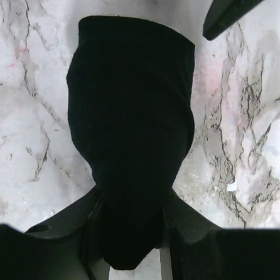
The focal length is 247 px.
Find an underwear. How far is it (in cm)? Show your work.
Location: (130, 120)
Edges: (130, 17), (130, 269)
Apparent size = 269 - 17 = 252 px
Real size ≈ 10.5 cm
Distance from the camera = focal length × real size / apparent size = 247 × 10.5 / 252 = 10.3 cm
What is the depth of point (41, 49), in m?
0.139
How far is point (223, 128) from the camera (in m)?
0.157
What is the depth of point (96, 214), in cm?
8.5
